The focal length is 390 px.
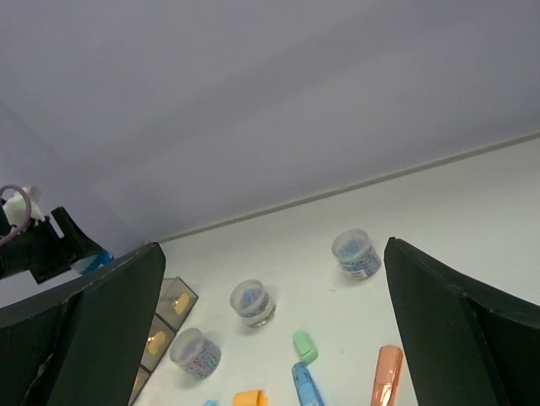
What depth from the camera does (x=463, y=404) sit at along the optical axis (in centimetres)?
8.3

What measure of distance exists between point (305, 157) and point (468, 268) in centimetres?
39.8

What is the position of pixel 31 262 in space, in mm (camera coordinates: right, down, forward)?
(-369, 92, 612)

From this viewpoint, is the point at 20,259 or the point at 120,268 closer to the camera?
the point at 120,268

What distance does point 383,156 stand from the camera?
740 mm

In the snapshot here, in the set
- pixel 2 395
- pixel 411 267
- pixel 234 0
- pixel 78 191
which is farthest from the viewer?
pixel 78 191

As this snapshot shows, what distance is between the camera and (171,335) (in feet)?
2.301

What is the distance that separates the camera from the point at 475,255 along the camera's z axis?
0.496 m

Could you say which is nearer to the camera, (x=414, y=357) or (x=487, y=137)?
(x=414, y=357)

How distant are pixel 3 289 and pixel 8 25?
20.85 inches

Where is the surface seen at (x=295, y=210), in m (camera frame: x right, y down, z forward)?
(0.054, 0.015, 0.816)

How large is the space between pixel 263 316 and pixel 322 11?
0.485 metres

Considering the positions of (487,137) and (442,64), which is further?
(487,137)

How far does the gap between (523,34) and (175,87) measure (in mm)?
599

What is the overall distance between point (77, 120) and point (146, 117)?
7.24 inches

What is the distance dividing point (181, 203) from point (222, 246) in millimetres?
196

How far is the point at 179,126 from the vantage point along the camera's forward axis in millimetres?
827

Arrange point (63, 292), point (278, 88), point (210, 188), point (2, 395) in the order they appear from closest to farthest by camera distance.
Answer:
point (2, 395) → point (63, 292) → point (278, 88) → point (210, 188)

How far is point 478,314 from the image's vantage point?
76mm

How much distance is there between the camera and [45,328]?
7.9 cm

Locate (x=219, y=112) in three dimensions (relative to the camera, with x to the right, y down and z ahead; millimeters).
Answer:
(-101, -181, 775)

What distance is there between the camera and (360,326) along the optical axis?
0.512 m

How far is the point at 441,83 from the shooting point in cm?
62.0
